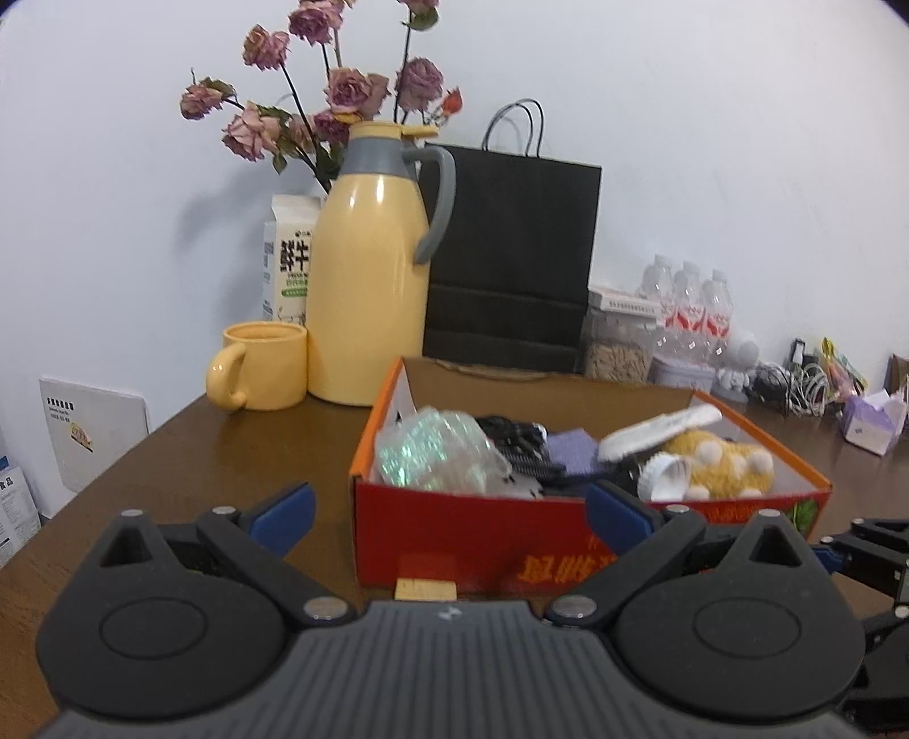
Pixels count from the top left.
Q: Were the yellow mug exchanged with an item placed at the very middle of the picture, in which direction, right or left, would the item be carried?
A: Left
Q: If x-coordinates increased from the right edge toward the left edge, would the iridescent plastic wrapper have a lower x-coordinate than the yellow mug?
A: Yes
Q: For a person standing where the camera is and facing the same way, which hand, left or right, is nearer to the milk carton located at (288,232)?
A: Left
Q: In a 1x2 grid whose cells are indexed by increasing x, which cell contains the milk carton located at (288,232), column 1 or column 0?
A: Column 0
